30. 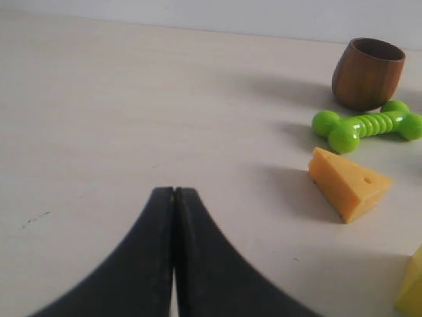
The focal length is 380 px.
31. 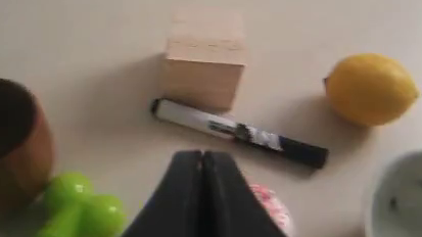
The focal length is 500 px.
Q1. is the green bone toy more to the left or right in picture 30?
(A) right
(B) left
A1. (A)

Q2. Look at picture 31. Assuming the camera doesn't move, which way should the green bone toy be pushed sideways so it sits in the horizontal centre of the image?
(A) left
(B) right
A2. (B)

